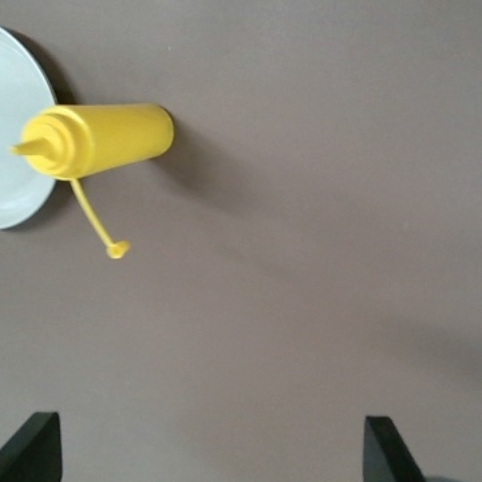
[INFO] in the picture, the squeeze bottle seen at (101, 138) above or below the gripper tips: above
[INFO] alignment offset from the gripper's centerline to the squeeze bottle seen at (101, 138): 8.6 cm to the left, 10.5 cm up
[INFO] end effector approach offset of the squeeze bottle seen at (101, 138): 19.0 cm
